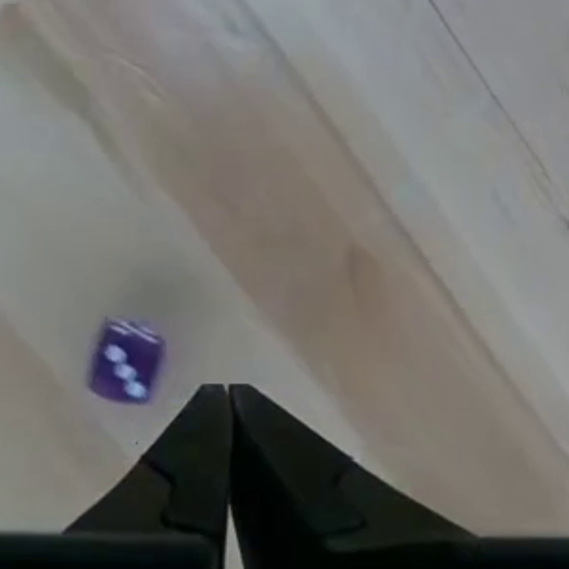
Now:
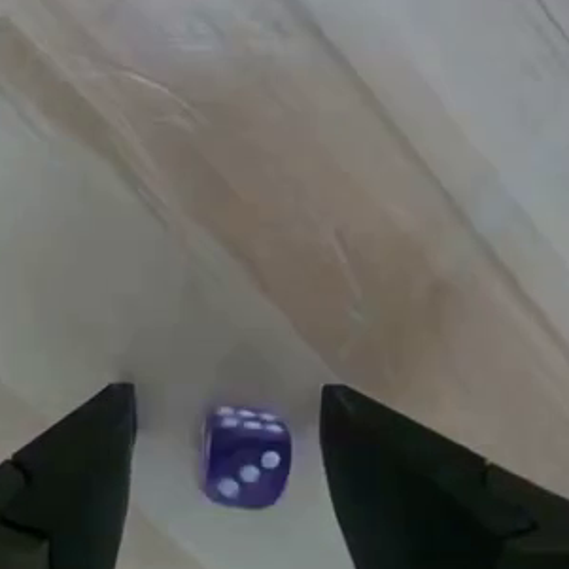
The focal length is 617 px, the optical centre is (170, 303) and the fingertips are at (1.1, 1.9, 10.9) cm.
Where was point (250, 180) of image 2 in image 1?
[206, 152]
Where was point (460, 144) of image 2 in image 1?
[377, 135]
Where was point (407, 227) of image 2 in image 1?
[331, 203]
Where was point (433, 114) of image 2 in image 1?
[356, 107]
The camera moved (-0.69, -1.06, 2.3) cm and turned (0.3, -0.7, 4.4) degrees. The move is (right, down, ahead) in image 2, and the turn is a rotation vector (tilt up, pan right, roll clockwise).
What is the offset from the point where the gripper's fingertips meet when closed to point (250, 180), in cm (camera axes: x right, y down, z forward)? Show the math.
In image 1: (206, 152)
Lens distortion: small
Without the rotation = (206, 152) rotated by (-0.3, 0.7, -4.4) degrees = (202, 153)
Shift in x = 202 - 250 = -48 px
Pixels from centre = 202 - 170 = 32 px
Depth = (focal length · move right - pixels from centre · move ahead) / shift = (617 · (-0.69) - 32 · 2.3) / (-48) = (-425.73 - 73.6) / (-48) = -499.33 / (-48) = 10.4 cm
Right of the camera = (x - centre x) · depth / focal length = (250 - 170) · 10.4 / 617 = 1.3 cm
Down from the camera = (y - centre y) · depth / focal length = (180 - 303) · 10.4 / 617 = -2.1 cm
Offset = (right, down, depth) - fingertips = (1.3, -2.1, 10.4) - (1.1, 1.9, 10.9) = (0.2, -4.0, -0.5) cm
Between the fingers? no
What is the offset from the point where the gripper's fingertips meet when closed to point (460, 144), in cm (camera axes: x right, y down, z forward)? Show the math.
In image 1: (377, 135)
Lens distortion: small
Without the rotation = (377, 135) rotated by (-0.3, 0.7, -4.4) degrees = (372, 122)
Shift in x = 372 - 460 = -88 px
Pixels from centre = 372 - 170 = 202 px
Depth = (focal length · move right - pixels from centre · move ahead) / shift = (617 · (-0.69) - 202 · 2.3) / (-88) = (-425.73 - 464.6) / (-88) = -890.33 / (-88) = 10.1 cm
Right of the camera = (x - centre x) · depth / focal length = (460 - 170) · 10.1 / 617 = 4.7 cm
Down from the camera = (y - centre y) · depth / focal length = (144 - 303) · 10.1 / 617 = -2.6 cm
Offset = (right, down, depth) - fingertips = (4.7, -2.6, 10.1) - (1.1, 1.9, 10.9) = (3.6, -4.5, -0.8) cm
Between the fingers? no
